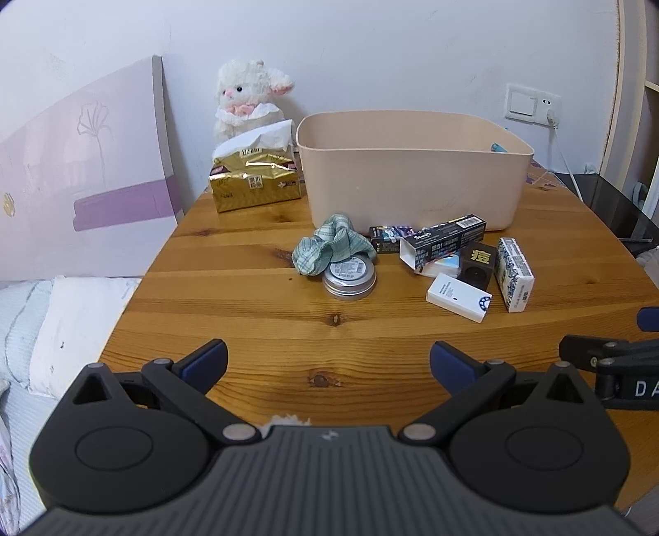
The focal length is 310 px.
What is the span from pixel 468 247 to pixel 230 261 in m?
0.277

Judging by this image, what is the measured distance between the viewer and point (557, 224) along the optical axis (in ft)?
1.272

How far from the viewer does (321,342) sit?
0.870 feet

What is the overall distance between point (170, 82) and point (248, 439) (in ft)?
2.490

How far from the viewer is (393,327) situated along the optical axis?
0.271 meters

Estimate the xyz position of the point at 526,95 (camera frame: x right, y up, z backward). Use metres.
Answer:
(0.469, 0.414, -0.539)

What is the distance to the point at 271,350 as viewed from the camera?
10.26 inches

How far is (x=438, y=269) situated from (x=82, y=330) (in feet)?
2.779

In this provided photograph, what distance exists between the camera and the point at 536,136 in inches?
23.88

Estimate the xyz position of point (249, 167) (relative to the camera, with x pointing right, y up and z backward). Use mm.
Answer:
(-121, 150, -431)

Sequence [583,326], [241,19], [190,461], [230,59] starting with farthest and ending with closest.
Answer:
[230,59] → [241,19] → [583,326] → [190,461]

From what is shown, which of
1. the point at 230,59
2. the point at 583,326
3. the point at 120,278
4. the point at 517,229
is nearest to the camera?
the point at 583,326

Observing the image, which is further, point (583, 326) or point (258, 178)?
point (258, 178)

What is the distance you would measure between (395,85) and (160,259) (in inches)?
22.32

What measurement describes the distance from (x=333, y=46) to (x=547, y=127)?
57.0cm

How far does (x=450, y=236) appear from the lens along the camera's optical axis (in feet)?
0.972

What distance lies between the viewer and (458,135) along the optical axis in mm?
456

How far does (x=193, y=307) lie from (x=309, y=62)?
0.537m

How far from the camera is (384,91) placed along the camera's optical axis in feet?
1.901

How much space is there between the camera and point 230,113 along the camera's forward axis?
49.9 cm

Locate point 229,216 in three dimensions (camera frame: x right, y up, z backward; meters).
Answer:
(-0.155, 0.079, -0.449)

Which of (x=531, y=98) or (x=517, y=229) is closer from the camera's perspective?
(x=517, y=229)

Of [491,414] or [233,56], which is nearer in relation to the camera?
[491,414]
